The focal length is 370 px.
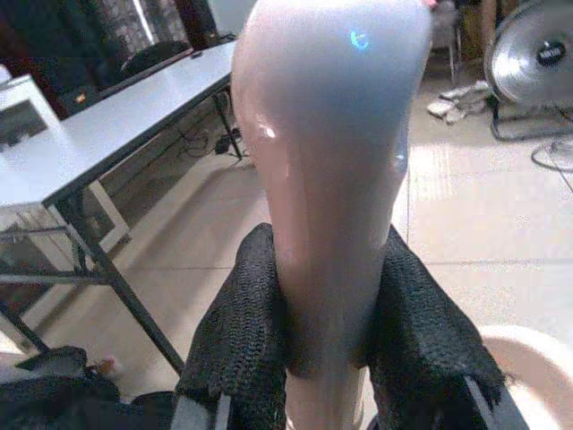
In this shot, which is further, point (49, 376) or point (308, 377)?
point (49, 376)

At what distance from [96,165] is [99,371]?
66.8 centimetres

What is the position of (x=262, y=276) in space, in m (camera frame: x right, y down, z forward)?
(-0.005, 0.011, 0.069)

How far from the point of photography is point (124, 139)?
0.74 meters

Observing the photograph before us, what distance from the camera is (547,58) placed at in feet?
4.18

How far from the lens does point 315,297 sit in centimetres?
6.3

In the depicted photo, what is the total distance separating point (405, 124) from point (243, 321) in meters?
0.05

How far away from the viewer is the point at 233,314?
6.3cm

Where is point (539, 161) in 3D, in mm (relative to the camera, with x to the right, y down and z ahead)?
(862, -186, 1254)

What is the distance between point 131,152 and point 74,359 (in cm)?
62.1

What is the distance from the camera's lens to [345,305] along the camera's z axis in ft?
0.21

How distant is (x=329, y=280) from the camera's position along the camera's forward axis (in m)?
0.06

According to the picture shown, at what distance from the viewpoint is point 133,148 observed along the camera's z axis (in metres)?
0.73

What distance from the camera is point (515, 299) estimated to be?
876 millimetres

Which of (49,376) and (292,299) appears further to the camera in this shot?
(49,376)

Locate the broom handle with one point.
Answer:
(327, 180)

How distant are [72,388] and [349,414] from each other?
3.258 feet

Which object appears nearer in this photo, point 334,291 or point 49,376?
point 334,291
